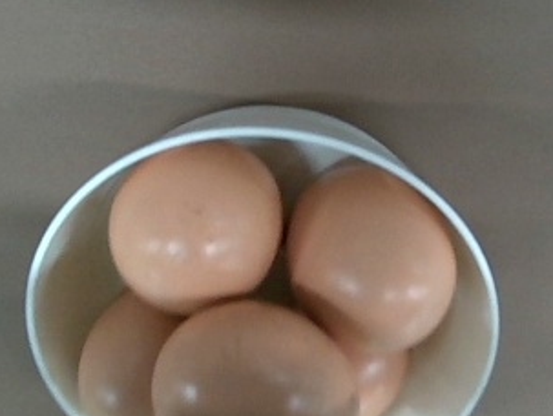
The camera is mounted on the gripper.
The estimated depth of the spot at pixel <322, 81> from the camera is 19.3 cm.
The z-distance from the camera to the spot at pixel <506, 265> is 21.9 cm.
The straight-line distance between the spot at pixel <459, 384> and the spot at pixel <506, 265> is 4.7 cm.
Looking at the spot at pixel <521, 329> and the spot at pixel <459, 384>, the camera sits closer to the spot at pixel <459, 384>.
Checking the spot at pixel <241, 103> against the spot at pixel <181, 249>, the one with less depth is the spot at pixel <181, 249>.
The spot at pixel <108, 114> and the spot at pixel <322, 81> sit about 6.1 cm from each other.
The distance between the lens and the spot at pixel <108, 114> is 20.2 cm.
